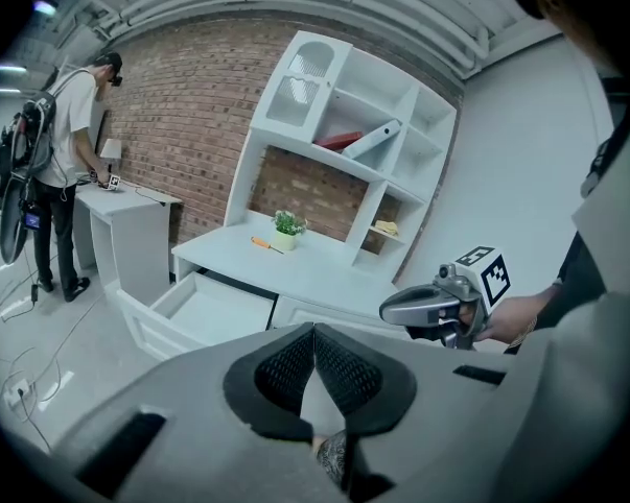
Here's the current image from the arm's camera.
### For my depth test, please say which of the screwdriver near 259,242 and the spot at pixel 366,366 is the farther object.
The screwdriver near 259,242.

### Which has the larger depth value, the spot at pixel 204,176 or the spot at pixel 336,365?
The spot at pixel 204,176.

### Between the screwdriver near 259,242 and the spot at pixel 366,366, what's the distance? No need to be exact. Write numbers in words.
Seventy-two centimetres.

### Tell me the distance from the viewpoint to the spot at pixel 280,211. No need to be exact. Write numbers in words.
Eighty centimetres.

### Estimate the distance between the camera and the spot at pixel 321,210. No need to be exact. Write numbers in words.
One hundred four centimetres.

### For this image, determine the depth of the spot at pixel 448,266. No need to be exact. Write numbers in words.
Twenty centimetres.

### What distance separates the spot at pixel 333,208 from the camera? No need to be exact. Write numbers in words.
One hundred four centimetres.

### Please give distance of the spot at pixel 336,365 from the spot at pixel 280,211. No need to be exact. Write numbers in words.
Eighty centimetres.

